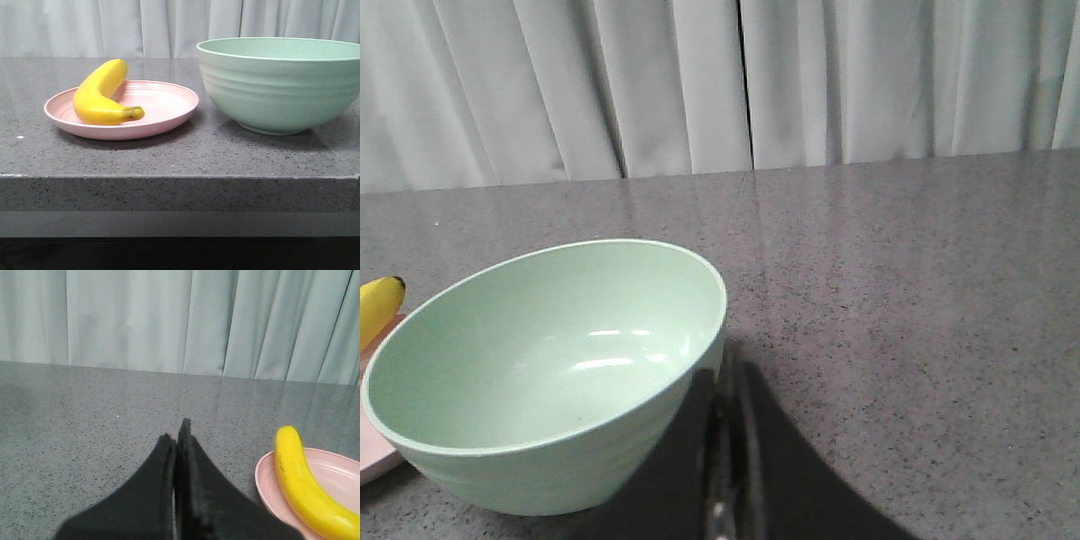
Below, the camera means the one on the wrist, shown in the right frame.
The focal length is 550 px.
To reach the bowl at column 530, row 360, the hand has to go left.
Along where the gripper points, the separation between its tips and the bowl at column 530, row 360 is 24 cm.
